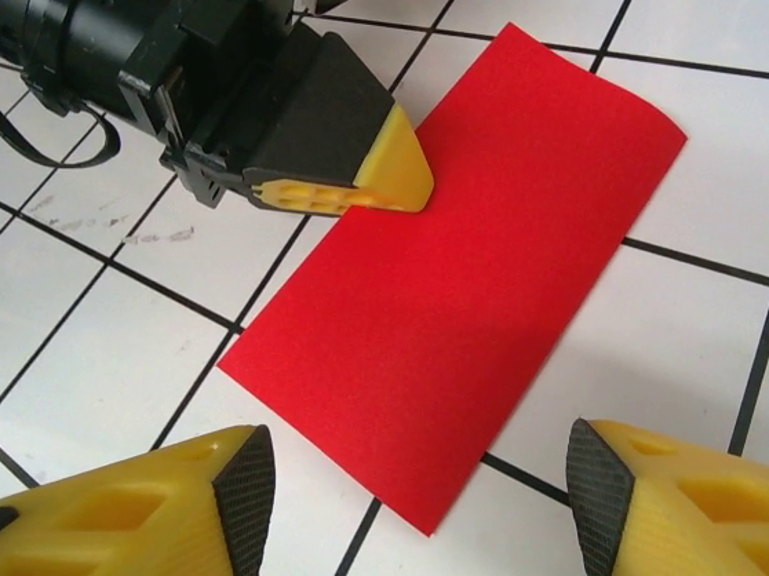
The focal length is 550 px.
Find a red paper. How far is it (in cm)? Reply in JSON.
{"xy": [398, 349], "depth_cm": 20.6}
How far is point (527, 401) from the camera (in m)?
0.199
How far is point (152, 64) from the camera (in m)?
0.147
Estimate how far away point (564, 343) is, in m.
0.205
